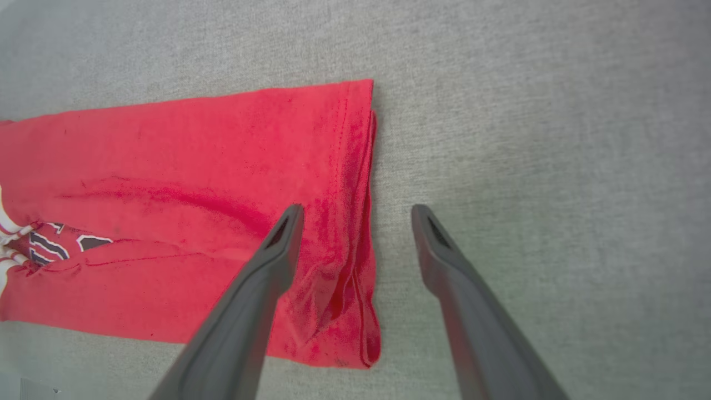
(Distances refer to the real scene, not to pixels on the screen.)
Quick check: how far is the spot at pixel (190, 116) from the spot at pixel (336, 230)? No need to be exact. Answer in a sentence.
The Euclidean distance from the spot at pixel (190, 116) to the spot at pixel (336, 230) measures 12 centimetres.

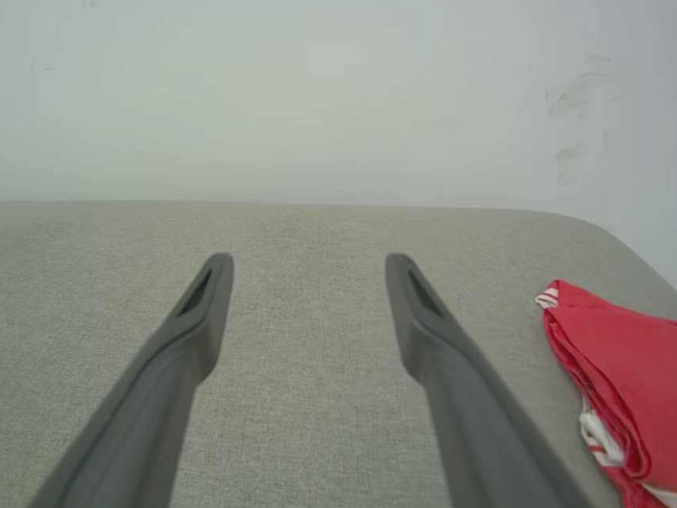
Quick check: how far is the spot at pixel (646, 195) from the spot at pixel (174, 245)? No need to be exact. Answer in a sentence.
The Euclidean distance from the spot at pixel (646, 195) to the spot at pixel (174, 245) measures 76 centimetres.

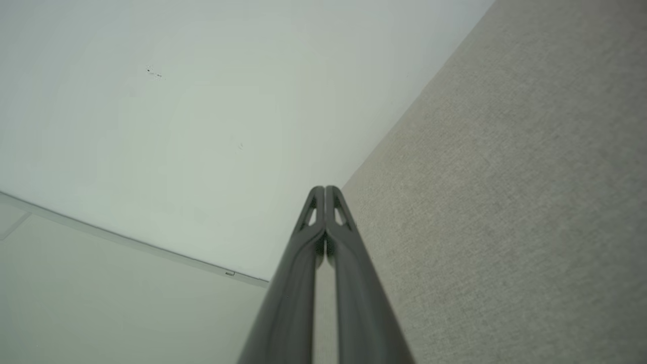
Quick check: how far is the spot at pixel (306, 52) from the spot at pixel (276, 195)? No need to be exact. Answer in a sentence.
The Euclidean distance from the spot at pixel (306, 52) to the spot at pixel (276, 195) measures 43 centimetres.

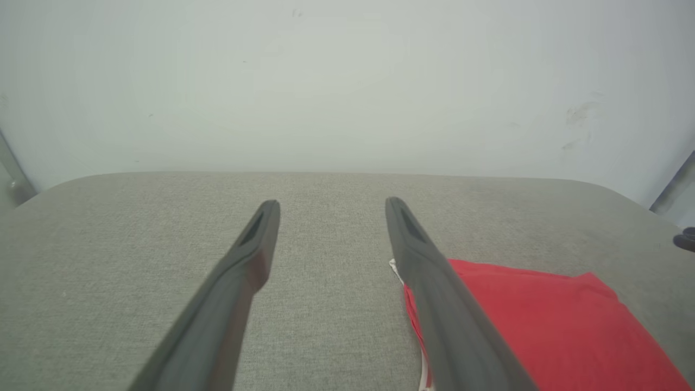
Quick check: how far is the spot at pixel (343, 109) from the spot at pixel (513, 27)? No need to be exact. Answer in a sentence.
The Euclidean distance from the spot at pixel (343, 109) to the spot at pixel (513, 27) measures 41 centimetres.

